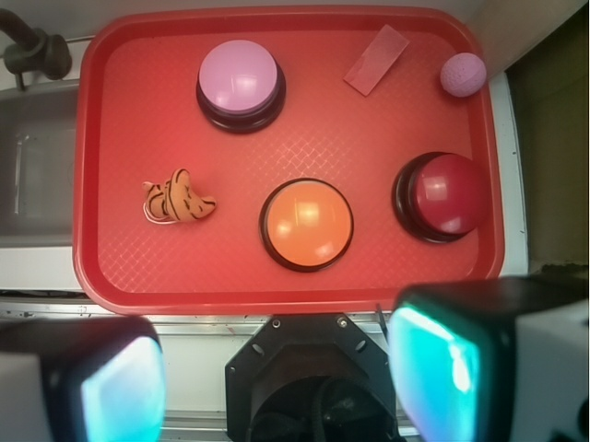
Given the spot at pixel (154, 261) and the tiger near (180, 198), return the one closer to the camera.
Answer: tiger near (180, 198)
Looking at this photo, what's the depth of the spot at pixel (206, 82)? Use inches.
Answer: 10.4
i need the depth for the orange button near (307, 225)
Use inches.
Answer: 10.2
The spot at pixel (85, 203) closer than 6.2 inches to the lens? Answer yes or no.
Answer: no
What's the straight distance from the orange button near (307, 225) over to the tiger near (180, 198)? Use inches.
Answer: 4.2
